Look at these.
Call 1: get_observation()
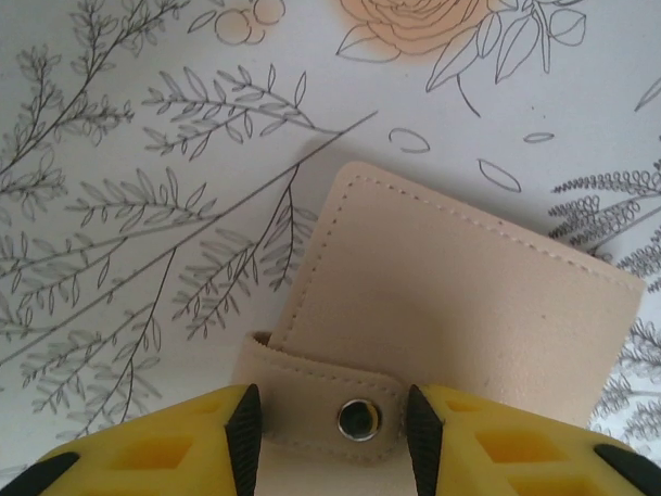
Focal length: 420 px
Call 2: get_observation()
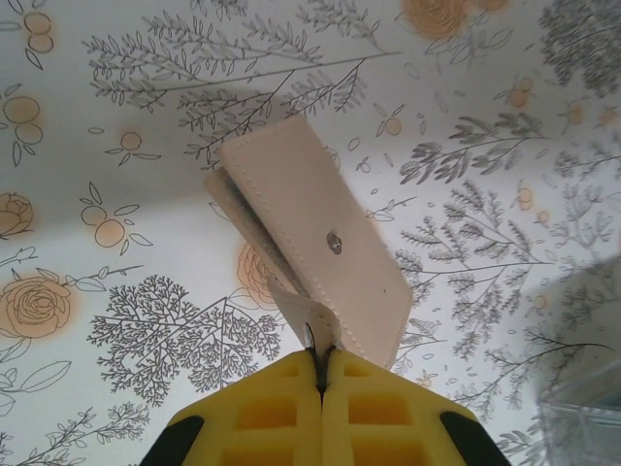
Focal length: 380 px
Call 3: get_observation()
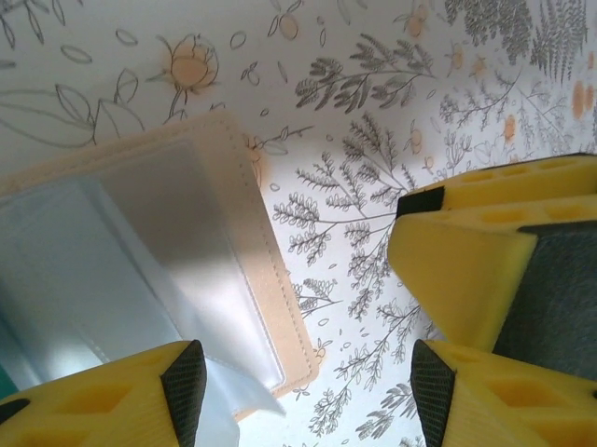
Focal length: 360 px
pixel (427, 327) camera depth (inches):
9.3
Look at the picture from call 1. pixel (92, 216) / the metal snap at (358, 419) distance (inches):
3.5
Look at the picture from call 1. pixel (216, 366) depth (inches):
4.5
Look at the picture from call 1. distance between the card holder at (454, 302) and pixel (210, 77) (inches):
3.3
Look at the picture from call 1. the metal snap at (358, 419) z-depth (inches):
3.7
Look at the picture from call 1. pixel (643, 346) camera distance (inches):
4.3
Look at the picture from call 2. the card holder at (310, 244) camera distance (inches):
5.3
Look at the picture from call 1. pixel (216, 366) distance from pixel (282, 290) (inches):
1.1
